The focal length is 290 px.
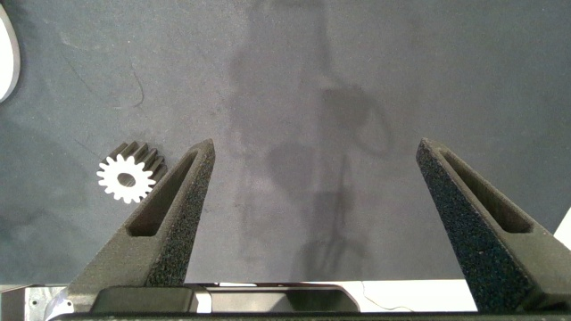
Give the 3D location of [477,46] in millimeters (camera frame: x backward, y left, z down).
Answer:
(-244, -160, -97)

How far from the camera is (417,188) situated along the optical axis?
0.31 m

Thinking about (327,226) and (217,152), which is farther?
(327,226)

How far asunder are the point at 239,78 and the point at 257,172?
9.5 cm

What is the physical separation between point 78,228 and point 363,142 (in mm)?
321

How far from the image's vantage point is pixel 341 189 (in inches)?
12.04

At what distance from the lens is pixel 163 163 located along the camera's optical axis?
0.28 m

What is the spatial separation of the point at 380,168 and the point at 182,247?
24.2 centimetres

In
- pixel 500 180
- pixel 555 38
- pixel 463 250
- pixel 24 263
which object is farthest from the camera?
pixel 24 263

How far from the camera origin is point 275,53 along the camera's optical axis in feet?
0.79

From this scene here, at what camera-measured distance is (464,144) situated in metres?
0.29

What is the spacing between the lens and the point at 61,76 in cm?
24.2

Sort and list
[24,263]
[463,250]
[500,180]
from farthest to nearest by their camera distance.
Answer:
[24,263]
[500,180]
[463,250]

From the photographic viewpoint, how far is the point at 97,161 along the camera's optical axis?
0.28m

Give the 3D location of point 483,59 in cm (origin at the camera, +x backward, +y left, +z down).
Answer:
(-24.9, -16.8, -8.8)

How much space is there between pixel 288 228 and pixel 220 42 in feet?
0.67

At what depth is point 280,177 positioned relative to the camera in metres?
0.30

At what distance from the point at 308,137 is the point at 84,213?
25.2 cm

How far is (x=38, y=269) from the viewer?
1.123ft

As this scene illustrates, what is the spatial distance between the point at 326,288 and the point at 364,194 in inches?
8.34

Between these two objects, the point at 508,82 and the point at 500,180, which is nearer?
the point at 508,82

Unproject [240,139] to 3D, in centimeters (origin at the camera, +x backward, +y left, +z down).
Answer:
(-27.5, 4.7, -2.0)

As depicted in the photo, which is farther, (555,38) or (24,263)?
(24,263)
